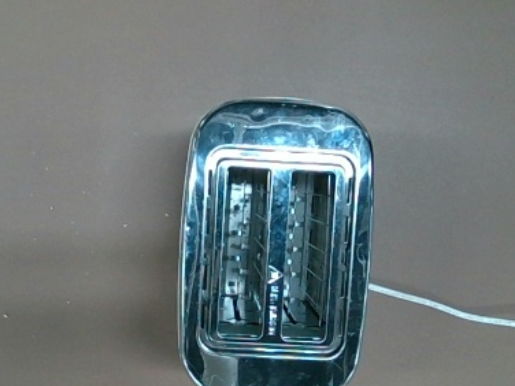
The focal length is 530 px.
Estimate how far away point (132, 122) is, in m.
0.603
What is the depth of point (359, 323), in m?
0.441
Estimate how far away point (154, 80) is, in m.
0.602
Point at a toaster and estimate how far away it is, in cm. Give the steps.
Location: (280, 248)
Edge pixels: (181, 246), (369, 255)
Apparent span = sqrt((369 - 181)^2 + (255 - 246)^2) = 188 px
Actual span ≈ 15.4 cm
Depth = focal length * actual span / apparent span = 530 * 15.4 / 188 = 43.4 cm
